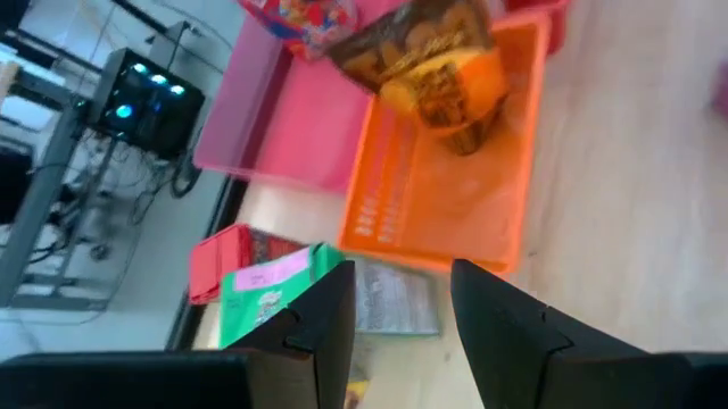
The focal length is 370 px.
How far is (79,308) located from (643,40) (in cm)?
284.1

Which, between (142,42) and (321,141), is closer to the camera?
(321,141)

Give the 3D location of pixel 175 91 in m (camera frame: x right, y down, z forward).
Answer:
(-1.137, -0.699, 2.174)

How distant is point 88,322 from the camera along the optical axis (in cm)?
230.4

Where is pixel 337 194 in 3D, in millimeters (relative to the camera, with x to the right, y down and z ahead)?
(-27, -13, 331)

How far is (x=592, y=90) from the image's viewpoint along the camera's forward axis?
23.3 centimetres

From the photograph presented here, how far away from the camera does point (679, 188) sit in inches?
7.63

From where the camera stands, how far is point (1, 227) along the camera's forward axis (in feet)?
7.247

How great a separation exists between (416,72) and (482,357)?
0.525 feet

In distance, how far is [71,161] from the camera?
6.906ft

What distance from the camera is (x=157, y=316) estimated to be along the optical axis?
188.9 centimetres

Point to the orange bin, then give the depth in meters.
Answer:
[443,194], 0.269 meters

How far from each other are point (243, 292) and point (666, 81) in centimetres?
26.4

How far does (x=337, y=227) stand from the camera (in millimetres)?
320

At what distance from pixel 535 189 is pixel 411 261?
0.099m

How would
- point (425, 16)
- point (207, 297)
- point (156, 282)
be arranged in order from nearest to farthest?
1. point (425, 16)
2. point (207, 297)
3. point (156, 282)

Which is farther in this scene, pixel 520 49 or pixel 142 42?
pixel 142 42

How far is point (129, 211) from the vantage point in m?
2.432
